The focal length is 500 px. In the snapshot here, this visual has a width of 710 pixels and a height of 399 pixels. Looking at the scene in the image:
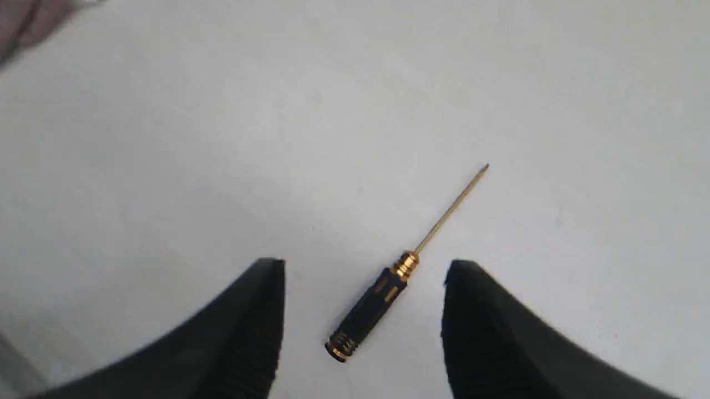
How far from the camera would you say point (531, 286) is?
0.346 metres

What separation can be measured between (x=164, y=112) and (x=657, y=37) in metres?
0.382

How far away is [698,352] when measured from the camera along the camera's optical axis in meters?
0.329

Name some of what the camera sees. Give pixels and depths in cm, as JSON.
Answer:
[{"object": "handle", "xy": [371, 310], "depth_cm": 33.7}]

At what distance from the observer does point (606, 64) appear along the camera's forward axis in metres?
0.373

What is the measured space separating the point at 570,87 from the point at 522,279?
0.484 ft

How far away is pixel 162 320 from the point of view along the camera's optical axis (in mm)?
363

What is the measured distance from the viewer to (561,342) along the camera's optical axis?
0.266 ft

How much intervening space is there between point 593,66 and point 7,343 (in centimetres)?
48.4

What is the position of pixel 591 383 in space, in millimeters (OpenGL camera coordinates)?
(32, -26, -67)

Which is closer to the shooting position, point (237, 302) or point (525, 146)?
point (237, 302)

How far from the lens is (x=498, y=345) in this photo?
8.2 cm

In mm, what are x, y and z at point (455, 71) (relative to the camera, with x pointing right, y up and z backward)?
(77, 89, -381)

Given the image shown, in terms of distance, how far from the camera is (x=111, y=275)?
0.372m

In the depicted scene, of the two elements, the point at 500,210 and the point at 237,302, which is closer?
the point at 237,302

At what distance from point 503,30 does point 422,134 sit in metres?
0.104

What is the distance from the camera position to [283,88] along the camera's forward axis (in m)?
0.390

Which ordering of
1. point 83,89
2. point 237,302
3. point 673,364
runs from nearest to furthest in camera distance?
1. point 237,302
2. point 673,364
3. point 83,89
